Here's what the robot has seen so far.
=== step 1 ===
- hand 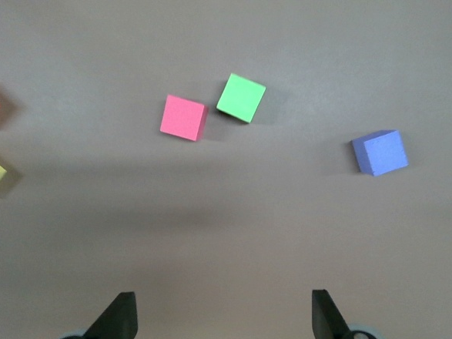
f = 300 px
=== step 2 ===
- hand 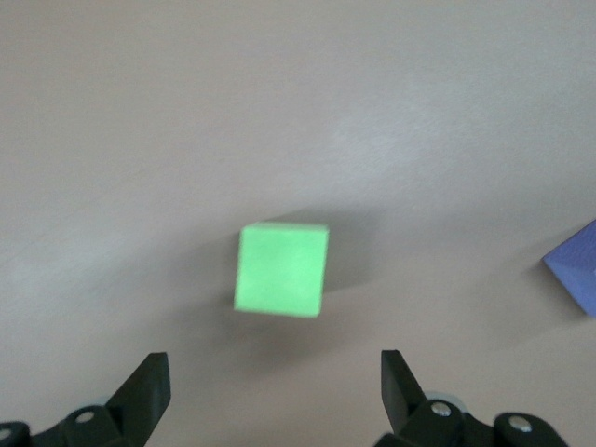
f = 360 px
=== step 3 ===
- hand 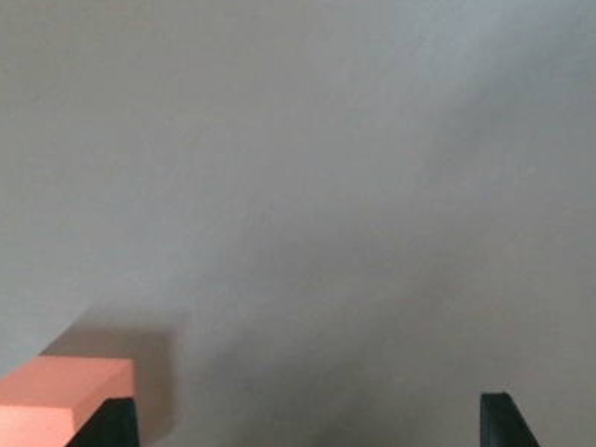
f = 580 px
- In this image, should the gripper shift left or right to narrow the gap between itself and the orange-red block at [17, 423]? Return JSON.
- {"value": "left"}
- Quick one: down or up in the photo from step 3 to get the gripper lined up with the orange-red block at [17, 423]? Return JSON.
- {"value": "down"}
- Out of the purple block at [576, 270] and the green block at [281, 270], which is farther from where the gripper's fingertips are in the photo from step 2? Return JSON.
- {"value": "purple block"}
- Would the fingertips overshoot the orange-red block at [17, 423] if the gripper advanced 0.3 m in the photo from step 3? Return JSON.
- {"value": true}
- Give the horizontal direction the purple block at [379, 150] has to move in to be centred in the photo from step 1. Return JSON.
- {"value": "left"}
